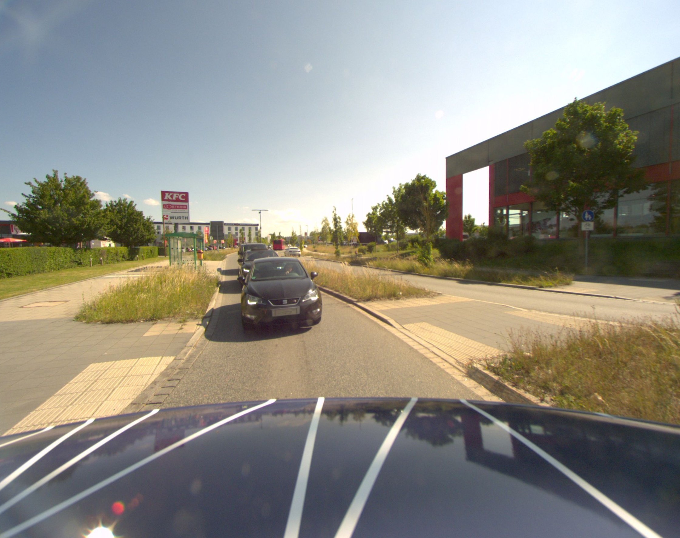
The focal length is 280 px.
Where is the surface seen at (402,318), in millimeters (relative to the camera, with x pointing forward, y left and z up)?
(6491, -1410, -1135)

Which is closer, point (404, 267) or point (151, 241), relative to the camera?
point (404, 267)

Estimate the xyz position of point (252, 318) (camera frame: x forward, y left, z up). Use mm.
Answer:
(4948, 1616, -900)

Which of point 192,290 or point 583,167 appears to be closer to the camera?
point 192,290

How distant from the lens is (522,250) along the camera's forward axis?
2150 cm

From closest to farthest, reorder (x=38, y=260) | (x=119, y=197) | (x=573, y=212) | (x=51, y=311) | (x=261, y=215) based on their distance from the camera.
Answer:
(x=51, y=311)
(x=38, y=260)
(x=573, y=212)
(x=119, y=197)
(x=261, y=215)

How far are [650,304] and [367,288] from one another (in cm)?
795

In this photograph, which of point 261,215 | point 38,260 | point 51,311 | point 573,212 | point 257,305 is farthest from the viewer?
point 261,215

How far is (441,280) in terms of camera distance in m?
14.9

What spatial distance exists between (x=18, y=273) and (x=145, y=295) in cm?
1095

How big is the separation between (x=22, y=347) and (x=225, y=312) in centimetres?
401

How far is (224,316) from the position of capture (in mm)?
7404

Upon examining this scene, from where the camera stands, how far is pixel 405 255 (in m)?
30.8

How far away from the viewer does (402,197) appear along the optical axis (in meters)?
28.4

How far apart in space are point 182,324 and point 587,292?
43.2 ft

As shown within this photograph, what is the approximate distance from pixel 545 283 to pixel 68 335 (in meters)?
15.6

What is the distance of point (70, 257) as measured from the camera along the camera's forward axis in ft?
55.9

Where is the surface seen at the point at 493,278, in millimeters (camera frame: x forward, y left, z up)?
(12718, -6699, -422)

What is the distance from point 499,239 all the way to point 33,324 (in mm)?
24366

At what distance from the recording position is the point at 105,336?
5.35 m

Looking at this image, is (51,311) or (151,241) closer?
(51,311)

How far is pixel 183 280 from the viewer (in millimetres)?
9562

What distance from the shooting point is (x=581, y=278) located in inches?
540
